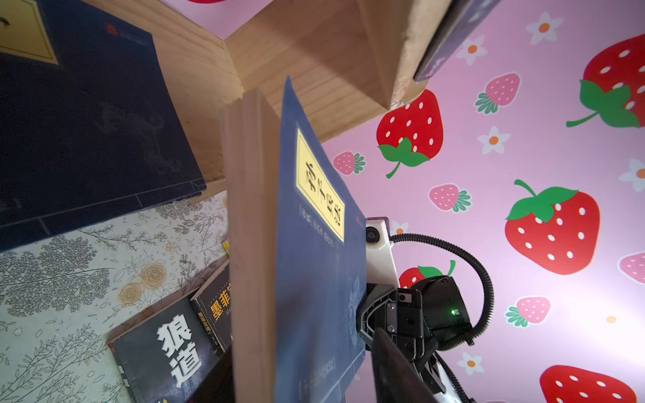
Nudging the navy book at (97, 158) so it sits further from the image's vertical centre line means moving it which way, right or left?
Answer: Left.
Moving the cover at (164, 353) away from the photo's centre by pulling: which side is the puller on, left or right?
Answer: Left.
